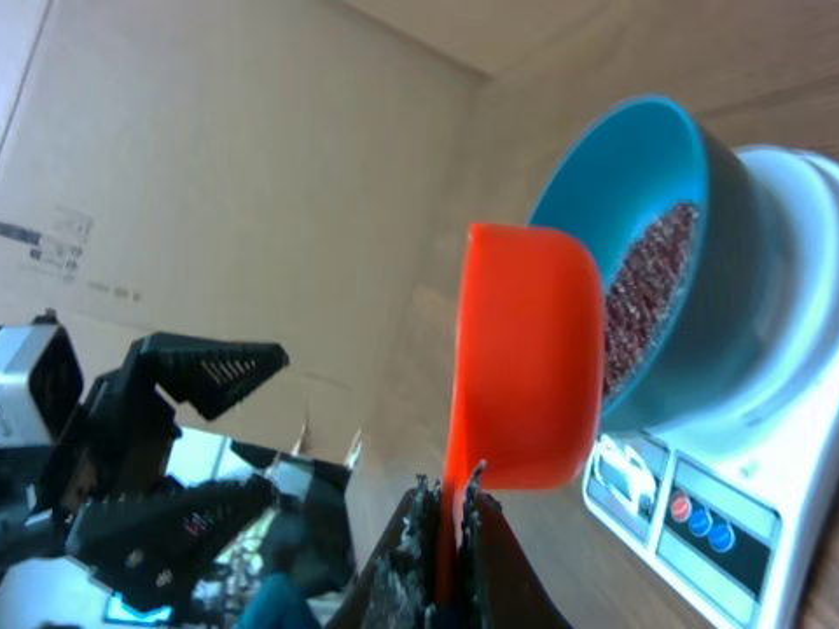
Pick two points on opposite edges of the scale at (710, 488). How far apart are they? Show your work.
Real size: about 21.6 cm
Opposite edges: (674, 588), (823, 157)
Size in the image = sqrt((823 - 674)^2 + (588 - 157)^2) = 456 px
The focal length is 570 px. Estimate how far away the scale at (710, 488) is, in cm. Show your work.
Distance from the camera = focal length * real size / size in the image = 570 * 21.6 / 456 = 27.0 cm
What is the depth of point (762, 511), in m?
0.239
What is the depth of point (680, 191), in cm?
31.1
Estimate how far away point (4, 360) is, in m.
0.236
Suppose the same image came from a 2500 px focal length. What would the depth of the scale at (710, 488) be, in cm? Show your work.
Distance from the camera = focal length * real size / size in the image = 2500 * 21.6 / 456 = 118.4 cm
